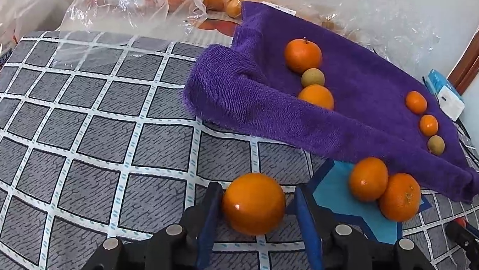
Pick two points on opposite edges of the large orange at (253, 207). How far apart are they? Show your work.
True size ≈ 3.3 cm
Edges: (253, 172), (253, 236)
Size in pixels = 236 − 172 = 64 px
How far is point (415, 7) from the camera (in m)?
0.356
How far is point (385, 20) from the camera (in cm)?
33.1
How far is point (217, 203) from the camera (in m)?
0.101
